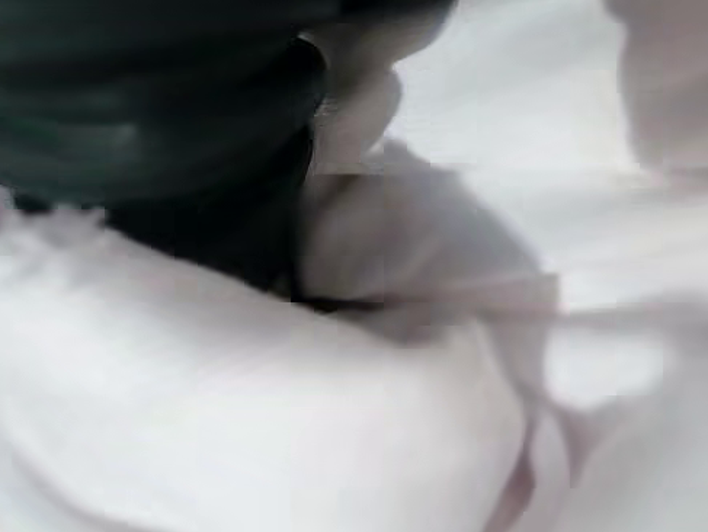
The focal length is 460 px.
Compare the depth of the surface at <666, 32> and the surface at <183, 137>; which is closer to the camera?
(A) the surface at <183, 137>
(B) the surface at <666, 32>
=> A
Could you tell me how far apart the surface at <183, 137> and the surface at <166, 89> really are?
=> 0.6 cm
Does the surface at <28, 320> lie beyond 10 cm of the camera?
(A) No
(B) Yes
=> A
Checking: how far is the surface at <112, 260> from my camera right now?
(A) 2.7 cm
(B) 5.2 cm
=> B
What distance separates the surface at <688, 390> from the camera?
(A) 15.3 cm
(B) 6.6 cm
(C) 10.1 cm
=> B
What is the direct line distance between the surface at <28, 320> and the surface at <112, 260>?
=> 1.1 cm
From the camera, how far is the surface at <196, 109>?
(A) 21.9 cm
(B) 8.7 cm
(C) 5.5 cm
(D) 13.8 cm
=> C
